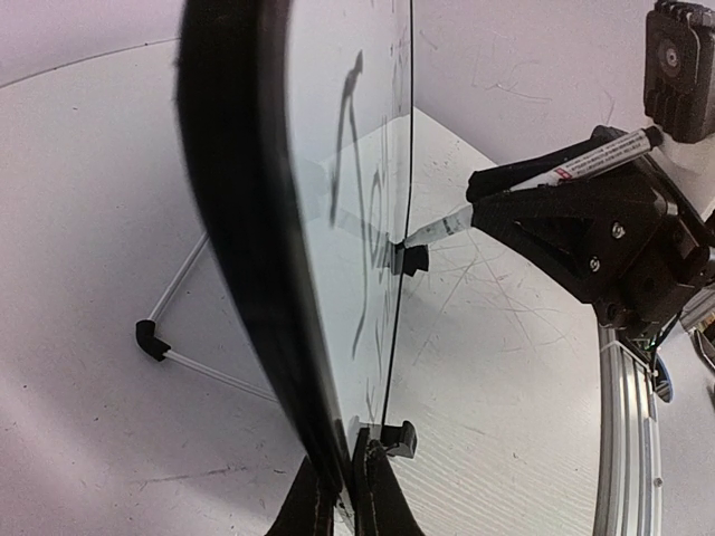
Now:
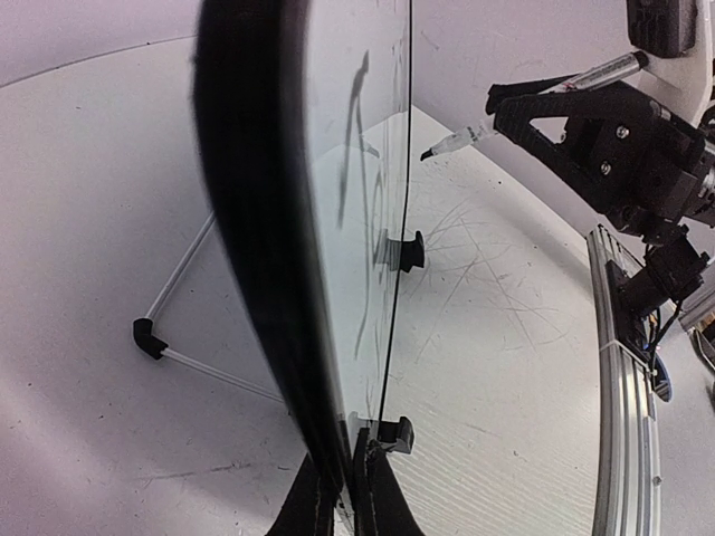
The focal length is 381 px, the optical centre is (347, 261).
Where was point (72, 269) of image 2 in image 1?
[68, 271]
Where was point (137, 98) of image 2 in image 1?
[135, 99]
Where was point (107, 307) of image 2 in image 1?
[103, 309]
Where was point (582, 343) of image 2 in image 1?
[582, 344]
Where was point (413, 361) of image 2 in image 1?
[412, 363]
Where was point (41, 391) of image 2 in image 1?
[37, 393]
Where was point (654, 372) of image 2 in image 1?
[654, 372]
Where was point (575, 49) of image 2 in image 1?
[575, 49]
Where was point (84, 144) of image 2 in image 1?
[81, 145]
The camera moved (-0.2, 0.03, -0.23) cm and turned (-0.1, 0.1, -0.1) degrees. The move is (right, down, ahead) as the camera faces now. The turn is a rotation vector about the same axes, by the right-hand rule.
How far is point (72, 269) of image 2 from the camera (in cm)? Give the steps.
In image 1: (68, 271)
Lens distortion: too large to triangulate
Depth by eye ≈ 19.7 cm
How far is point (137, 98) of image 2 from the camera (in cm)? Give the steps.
In image 1: (135, 99)
Lens distortion: too large to triangulate
Depth by eye ≈ 33.2 cm
